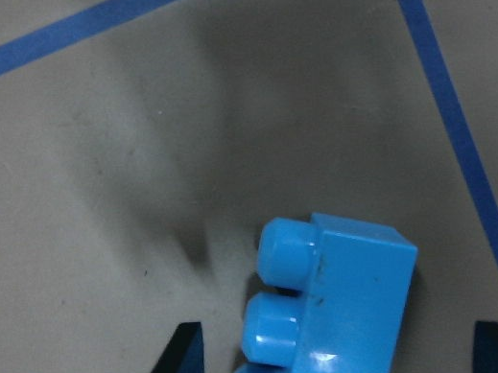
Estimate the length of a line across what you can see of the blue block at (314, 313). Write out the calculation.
Actual size: about 5.9 cm
Edge pixels: (250, 300), (398, 330)
Size in pixels = sqrt((398 - 250)^2 + (330 - 300)^2) = 151 px
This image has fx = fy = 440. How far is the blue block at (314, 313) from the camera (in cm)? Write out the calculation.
Distance from the camera = focal length * actual size / size in pixels = 440 * 5.9 / 151 = 17.2 cm
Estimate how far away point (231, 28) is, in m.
0.179
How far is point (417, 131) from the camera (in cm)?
19.4
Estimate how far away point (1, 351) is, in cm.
18.3
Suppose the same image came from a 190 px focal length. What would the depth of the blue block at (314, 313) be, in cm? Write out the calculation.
Distance from the camera = focal length * actual size / size in pixels = 190 * 5.9 / 151 = 7.4 cm
